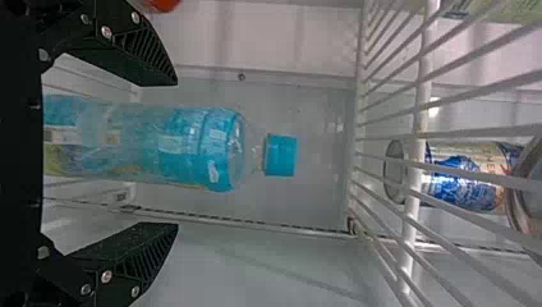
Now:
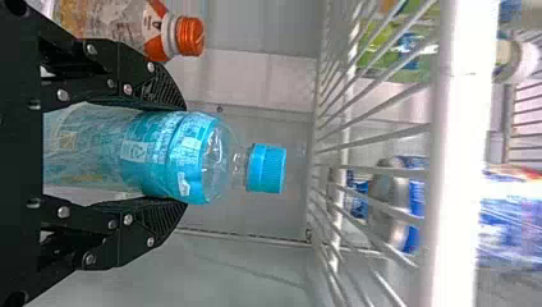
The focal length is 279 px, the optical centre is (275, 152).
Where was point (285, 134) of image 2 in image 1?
[320, 104]
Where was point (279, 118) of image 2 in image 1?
[312, 84]
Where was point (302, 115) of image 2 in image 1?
[340, 81]
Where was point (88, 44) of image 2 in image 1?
out of view
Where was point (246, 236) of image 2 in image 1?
[274, 224]
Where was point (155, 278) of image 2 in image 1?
[165, 283]
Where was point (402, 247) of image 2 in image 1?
out of view
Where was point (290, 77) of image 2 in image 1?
[326, 33]
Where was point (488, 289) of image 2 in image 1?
out of view
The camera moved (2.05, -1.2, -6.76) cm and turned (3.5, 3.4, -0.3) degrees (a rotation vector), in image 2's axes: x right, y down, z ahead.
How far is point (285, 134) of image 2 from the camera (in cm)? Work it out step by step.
In image 1: (320, 104)
Lens distortion: small
Without the rotation = (320, 104) rotated by (-3.5, -3.4, 0.3) degrees = (303, 122)
Disparity in x = 303 − 285 = 18 px
Pixels from centre = 303 − 275 = 28 px
Depth = (focal length × move right − pixels from centre × move ahead) ÷ disparity = (279 × 2.05 − 28 × (-6.76)) ÷ 18 = (571.95 − (-189.28)) ÷ 18 = 761.23 ÷ 18 = 42.3 cm
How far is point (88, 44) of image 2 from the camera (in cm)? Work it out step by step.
In image 1: out of view, so can't triangulate
Estimated depth ≈ 11.2 cm
